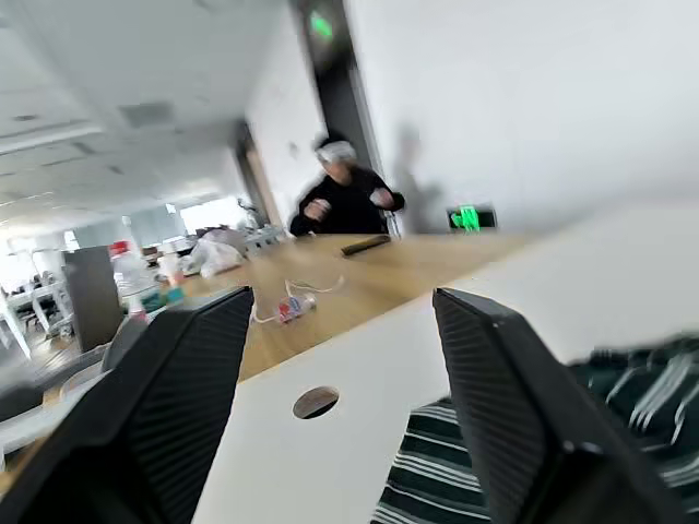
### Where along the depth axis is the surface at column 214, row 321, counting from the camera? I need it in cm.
7.6 centimeters, roughly.

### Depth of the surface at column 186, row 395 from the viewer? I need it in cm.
Approximately 6.5 centimeters.

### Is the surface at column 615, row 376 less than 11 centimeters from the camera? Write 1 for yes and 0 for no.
0

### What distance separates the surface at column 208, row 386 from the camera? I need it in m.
Looks like 0.072 meters.

